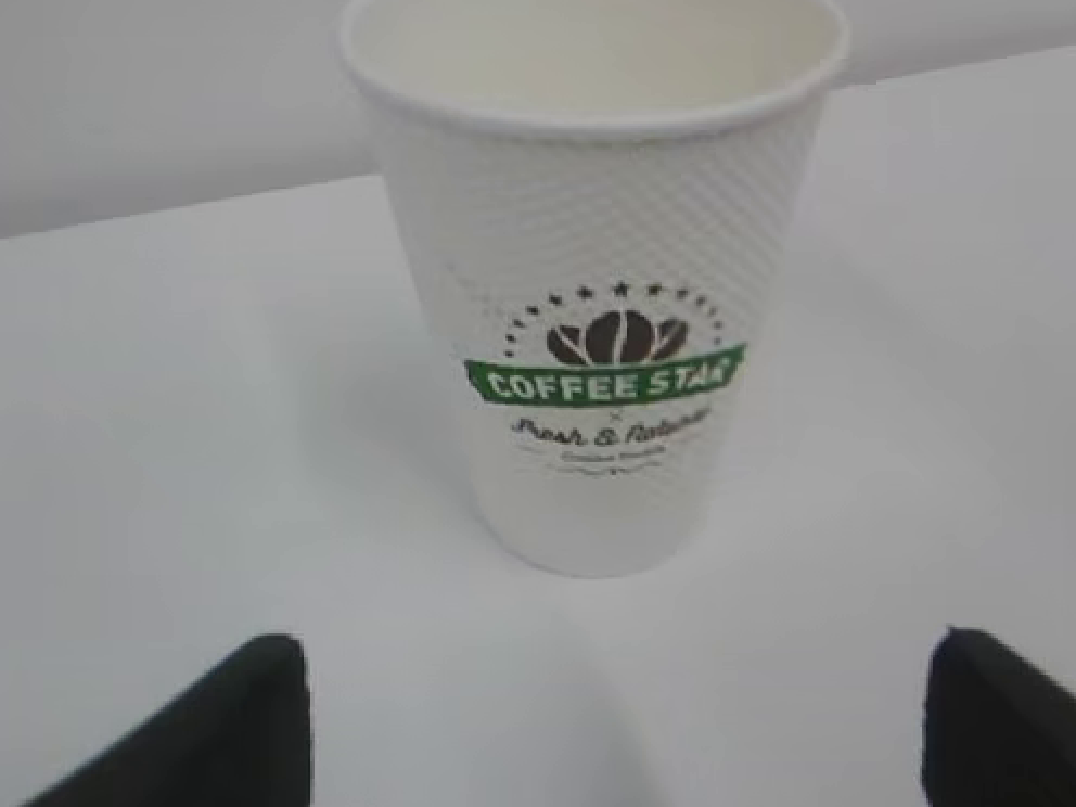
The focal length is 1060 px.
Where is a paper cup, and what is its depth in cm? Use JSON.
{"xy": [595, 118], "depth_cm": 16.6}
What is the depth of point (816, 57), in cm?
19.5
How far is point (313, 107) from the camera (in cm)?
38.9
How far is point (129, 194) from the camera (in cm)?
38.8
